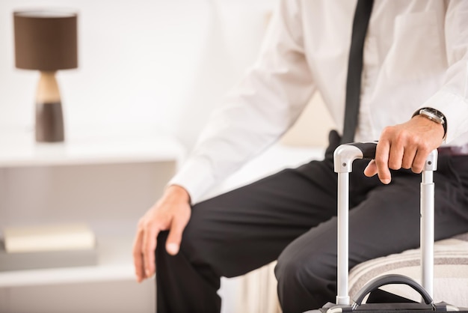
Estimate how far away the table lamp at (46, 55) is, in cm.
363.8
